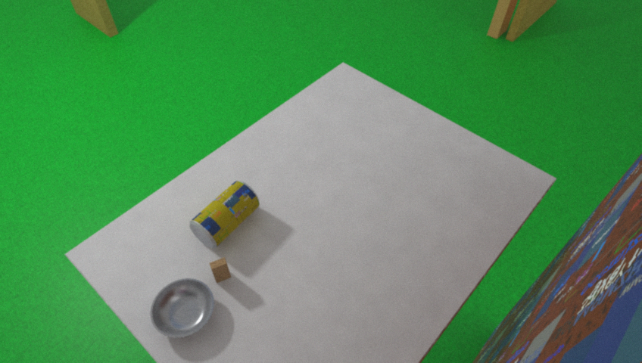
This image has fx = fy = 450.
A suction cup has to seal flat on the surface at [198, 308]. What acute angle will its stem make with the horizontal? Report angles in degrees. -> 87 degrees
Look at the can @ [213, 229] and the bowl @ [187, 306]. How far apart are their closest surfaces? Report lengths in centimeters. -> 6.7 cm
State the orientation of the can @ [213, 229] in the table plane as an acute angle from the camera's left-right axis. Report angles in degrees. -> 53 degrees
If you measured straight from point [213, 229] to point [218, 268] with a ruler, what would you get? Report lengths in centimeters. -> 7.2 cm
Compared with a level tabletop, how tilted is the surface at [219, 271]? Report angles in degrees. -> 89 degrees
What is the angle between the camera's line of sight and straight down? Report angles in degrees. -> 39 degrees
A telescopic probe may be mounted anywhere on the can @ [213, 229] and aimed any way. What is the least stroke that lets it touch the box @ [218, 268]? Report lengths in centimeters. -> 4.1 cm
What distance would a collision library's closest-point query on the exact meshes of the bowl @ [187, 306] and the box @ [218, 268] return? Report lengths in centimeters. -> 1.9 cm
